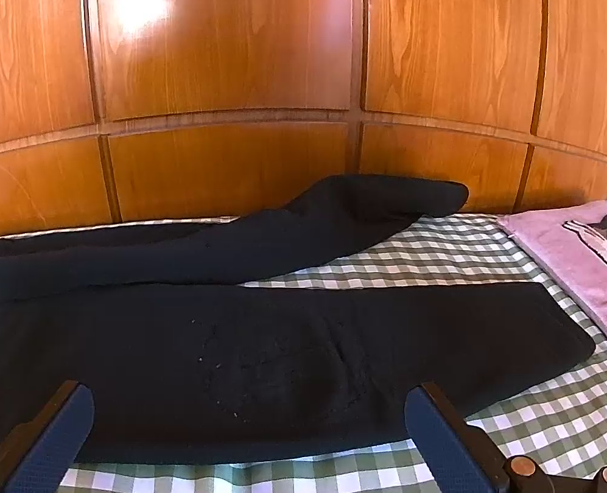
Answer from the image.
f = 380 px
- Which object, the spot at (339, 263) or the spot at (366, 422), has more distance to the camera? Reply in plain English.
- Looks like the spot at (339, 263).
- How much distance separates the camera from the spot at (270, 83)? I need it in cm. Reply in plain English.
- Roughly 50.6 centimeters.
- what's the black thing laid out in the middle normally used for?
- it looks like a pair of trousers, which are worn to cover the legs.
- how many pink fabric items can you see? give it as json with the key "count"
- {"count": 1}
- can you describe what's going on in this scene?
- a black piece of clothing that looks like a pair of trousers is spread out on a green and white checkered cloth. shiny brown wood panels run along the back, and there's a bit of pink fabric at the right edge. the two gripper fingers show at the bottom of the view.
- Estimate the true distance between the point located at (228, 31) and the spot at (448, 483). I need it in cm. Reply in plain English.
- My estimate is 53.9 centimeters.
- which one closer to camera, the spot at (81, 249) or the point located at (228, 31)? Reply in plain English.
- The spot at (81, 249) is the nearer one.
